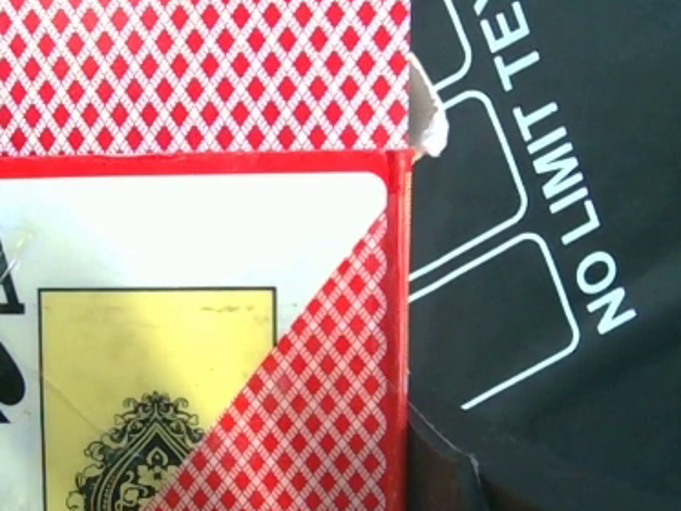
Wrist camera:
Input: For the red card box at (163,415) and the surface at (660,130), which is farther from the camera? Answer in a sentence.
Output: The surface at (660,130) is more distant.
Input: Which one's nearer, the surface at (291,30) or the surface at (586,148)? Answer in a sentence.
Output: The surface at (291,30) is nearer.
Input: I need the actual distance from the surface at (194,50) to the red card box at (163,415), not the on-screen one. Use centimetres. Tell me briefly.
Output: About 4.7 cm.
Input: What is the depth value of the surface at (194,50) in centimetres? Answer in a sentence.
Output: It's about 10.0 cm away.
